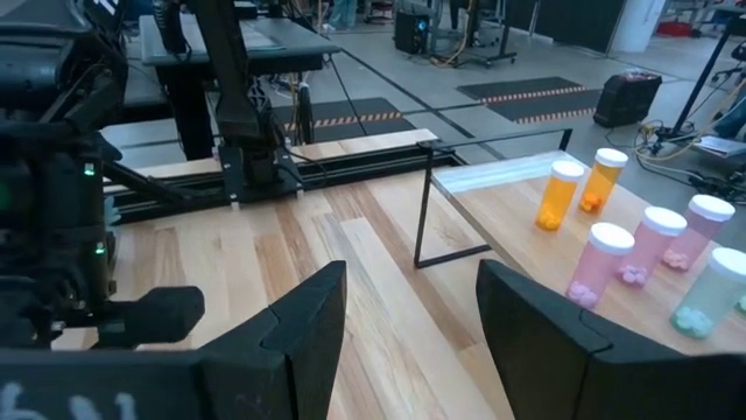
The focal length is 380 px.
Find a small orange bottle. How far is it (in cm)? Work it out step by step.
Position in the image: (568, 170)
Endpoints: (549, 230), (570, 161)
Span in the image = √((570 − 549)² + (230 − 161)²) = 72 px
Actual span ≈ 6.6 cm
Distance = focal length × actual span ÷ span in the image = 380 × 6.6 ÷ 72 = 34.8 cm
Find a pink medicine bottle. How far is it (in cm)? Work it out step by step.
Position in the image: (711, 211)
Endpoints: (671, 267), (717, 198)
Span in the image = √((717 − 671)² + (267 − 198)²) = 83 px
Actual span ≈ 6.4 cm
Distance = focal length × actual span ÷ span in the image = 380 × 6.4 ÷ 83 = 29.3 cm
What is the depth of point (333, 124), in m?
2.958
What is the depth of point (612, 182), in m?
0.359
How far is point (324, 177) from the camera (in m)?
0.681
